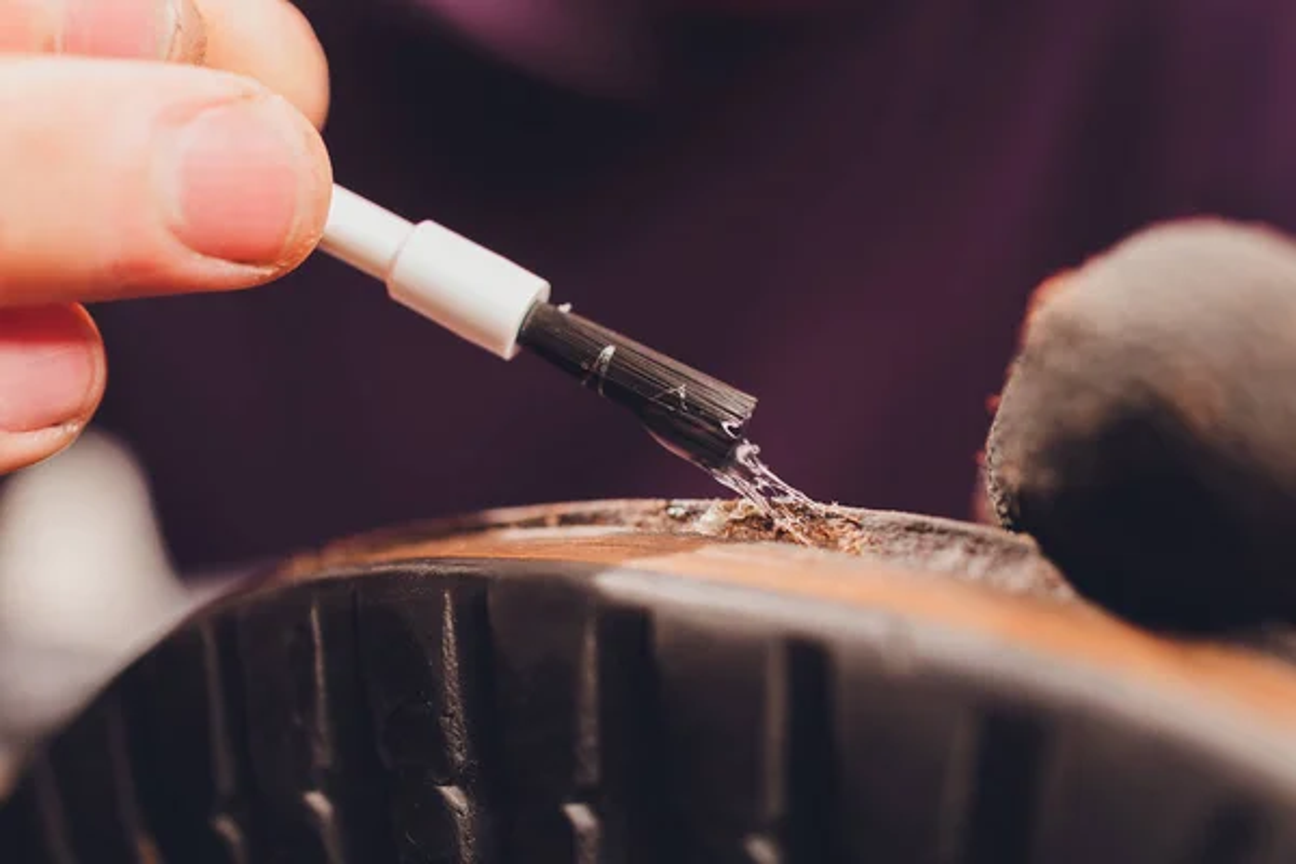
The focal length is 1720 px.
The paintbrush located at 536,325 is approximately 6 mm in width.
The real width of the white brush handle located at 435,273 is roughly 7 mm.
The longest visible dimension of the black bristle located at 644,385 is 19 mm.
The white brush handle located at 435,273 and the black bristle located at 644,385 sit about 20 mm from each other.
